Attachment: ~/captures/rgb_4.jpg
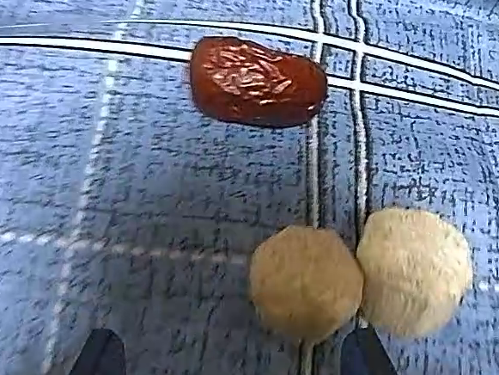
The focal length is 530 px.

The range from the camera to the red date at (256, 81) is 15.5 cm.
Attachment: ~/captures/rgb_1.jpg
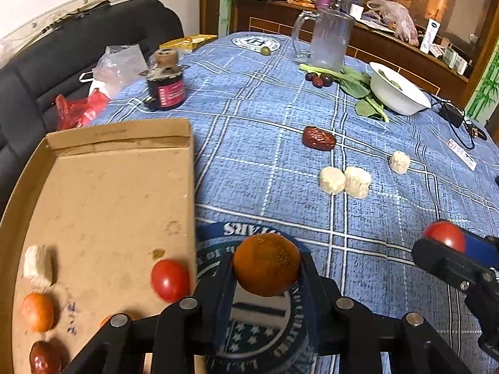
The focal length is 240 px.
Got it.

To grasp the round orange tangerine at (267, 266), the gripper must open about 3.1 cm.
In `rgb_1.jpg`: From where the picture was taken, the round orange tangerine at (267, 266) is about 10.1 cm away.
